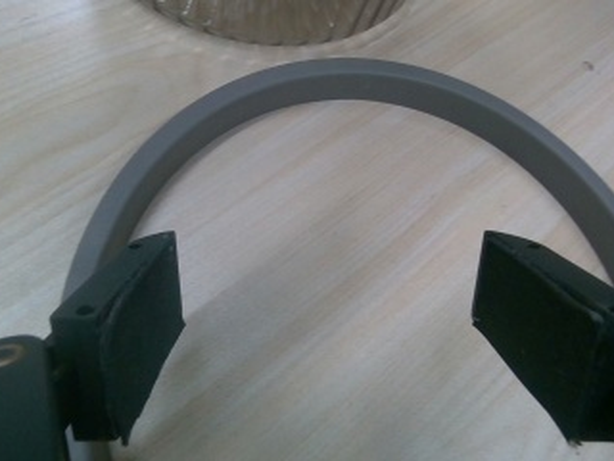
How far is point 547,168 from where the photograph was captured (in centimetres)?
18.0

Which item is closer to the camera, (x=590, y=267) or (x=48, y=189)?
(x=48, y=189)

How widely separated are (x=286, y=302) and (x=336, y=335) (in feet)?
0.065

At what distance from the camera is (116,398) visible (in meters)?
0.067

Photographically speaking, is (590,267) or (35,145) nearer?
(35,145)

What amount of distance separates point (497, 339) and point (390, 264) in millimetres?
63

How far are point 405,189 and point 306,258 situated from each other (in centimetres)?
5.2

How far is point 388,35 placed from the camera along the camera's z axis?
0.198 m

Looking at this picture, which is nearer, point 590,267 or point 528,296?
point 528,296

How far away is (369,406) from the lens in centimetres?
13.4

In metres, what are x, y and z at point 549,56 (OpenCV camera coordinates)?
(0.124, -0.089, 0.218)

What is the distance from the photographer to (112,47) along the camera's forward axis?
16.0 centimetres

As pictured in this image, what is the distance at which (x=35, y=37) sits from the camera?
0.506ft

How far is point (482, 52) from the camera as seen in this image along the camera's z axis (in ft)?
0.682

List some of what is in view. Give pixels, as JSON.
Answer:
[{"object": "ring", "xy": [340, 81]}]

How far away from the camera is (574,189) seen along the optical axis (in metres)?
0.178

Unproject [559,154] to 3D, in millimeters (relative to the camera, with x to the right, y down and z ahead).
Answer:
(104, -31, 176)

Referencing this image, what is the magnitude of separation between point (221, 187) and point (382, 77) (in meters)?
0.080
